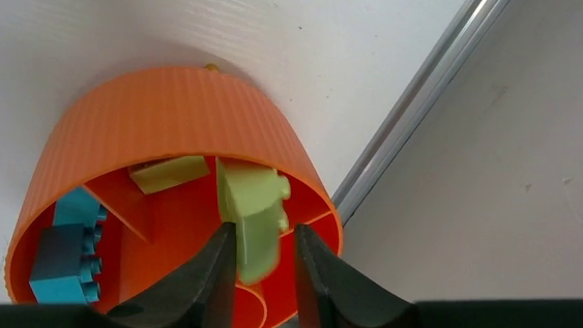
> Give the along-axis distance from the fingertip plane to the yellow-green lego at (254,190). Report lengths in m. Just the number.
0.007
> How much left-right adjustment before the fingers are lined up with the yellow-green lego at (254,190)? Report lengths in m.
0.003 left
